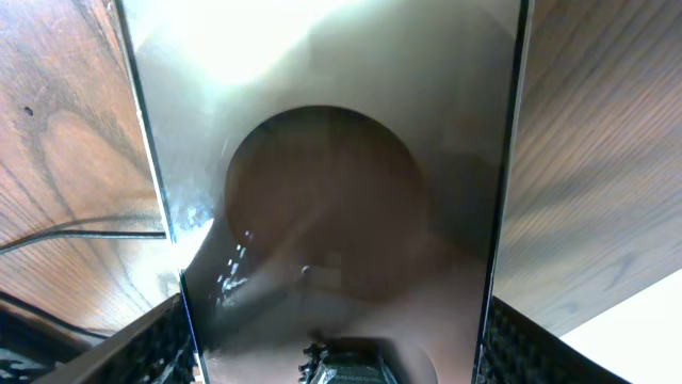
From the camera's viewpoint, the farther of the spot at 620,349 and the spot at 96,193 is the spot at 620,349.
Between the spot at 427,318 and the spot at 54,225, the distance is 0.26m.
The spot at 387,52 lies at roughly 0.07m from the camera.
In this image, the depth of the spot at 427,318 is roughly 0.09m.
